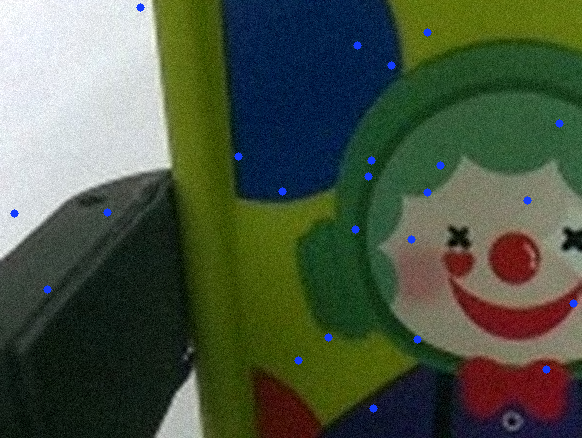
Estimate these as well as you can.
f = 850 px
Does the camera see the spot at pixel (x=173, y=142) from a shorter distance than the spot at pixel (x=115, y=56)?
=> Yes
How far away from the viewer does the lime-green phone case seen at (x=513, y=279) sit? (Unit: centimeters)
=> 8.7
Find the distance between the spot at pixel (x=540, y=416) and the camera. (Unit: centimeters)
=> 8.9
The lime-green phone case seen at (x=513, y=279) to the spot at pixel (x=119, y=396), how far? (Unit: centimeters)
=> 4.0
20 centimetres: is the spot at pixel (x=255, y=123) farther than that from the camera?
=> No
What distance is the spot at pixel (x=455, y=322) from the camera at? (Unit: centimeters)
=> 9.0
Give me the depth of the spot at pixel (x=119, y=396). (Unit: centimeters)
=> 8.2
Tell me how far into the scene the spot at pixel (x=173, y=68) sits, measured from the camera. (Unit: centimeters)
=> 9.1
